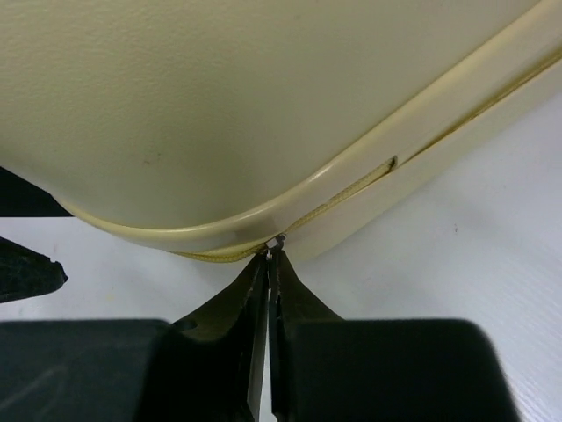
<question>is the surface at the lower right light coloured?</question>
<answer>Yes, it's pale white-grey.</answer>
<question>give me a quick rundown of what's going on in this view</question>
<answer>A cream case or bag with rounded edges and a zip along its side takes up the top of the frame, over a pale surface. Dark gripper fingers reach up from the bottom and meet at the zip's small metallic slider. Part of the zip near the slider looks open.</answer>
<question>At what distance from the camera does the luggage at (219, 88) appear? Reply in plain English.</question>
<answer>0.073 m.</answer>
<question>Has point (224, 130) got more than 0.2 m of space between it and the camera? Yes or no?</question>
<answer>No.</answer>
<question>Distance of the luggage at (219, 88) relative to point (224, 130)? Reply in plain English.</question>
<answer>~0.011 m</answer>
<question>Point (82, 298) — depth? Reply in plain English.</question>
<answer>I'd estimate 0.269 m.</answer>
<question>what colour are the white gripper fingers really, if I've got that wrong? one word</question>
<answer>Black</answer>
